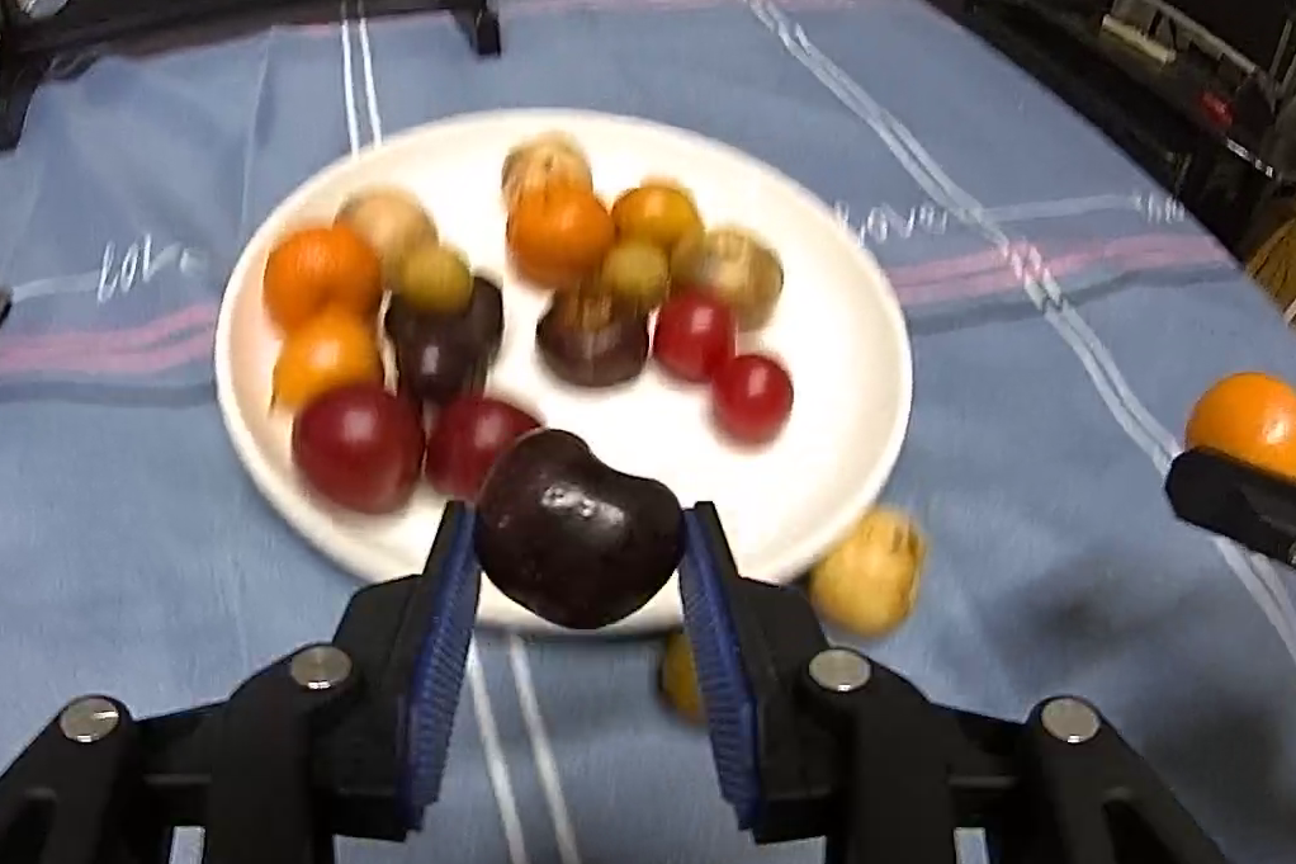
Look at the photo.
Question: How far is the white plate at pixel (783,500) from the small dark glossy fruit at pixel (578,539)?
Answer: 16.3 cm

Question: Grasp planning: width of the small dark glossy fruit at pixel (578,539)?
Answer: 3.0 cm

